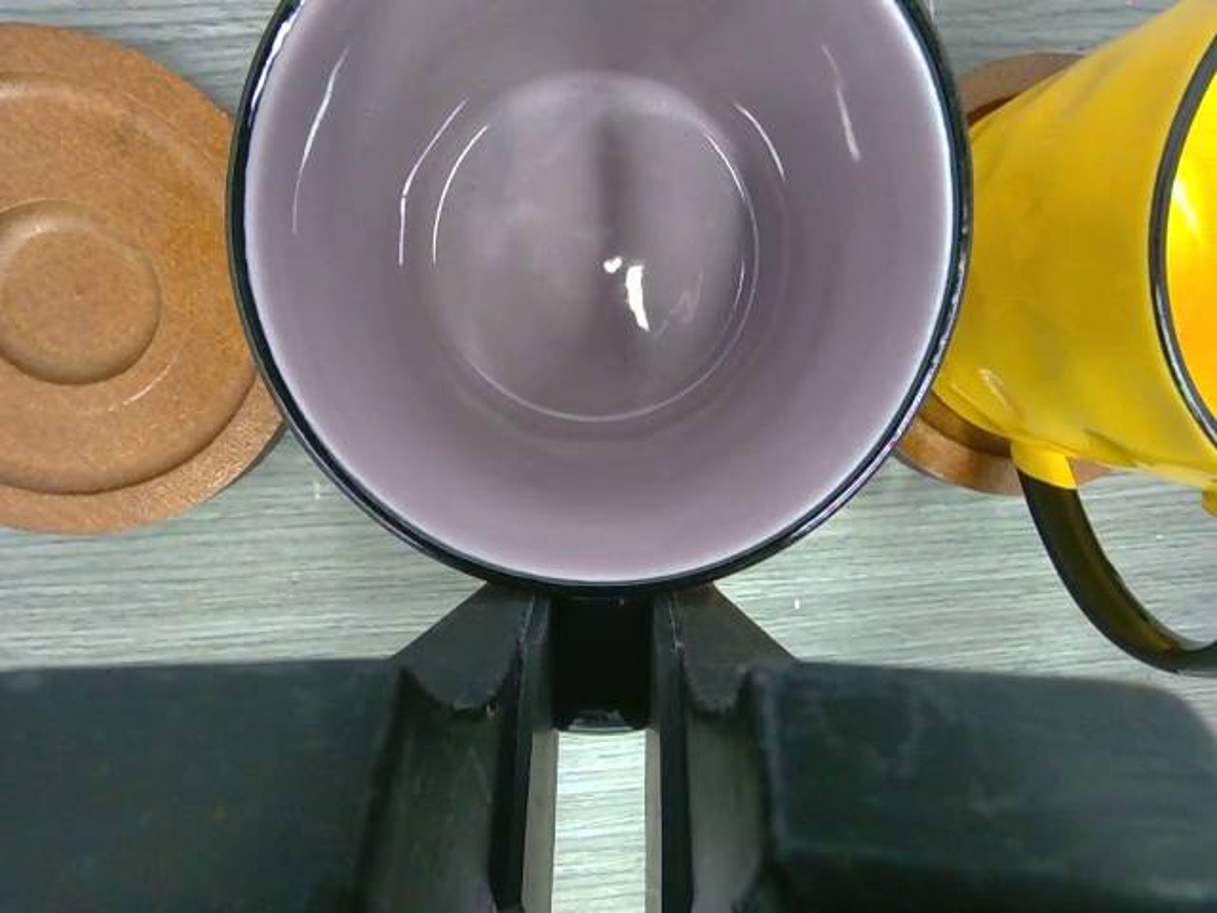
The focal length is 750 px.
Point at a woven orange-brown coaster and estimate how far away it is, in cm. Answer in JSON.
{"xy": [137, 409], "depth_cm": 16.9}
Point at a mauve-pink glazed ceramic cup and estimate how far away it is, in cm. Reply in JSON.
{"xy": [601, 274], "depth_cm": 12.5}
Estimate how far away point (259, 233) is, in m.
0.087
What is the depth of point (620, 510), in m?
0.104
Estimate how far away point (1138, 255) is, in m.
0.104
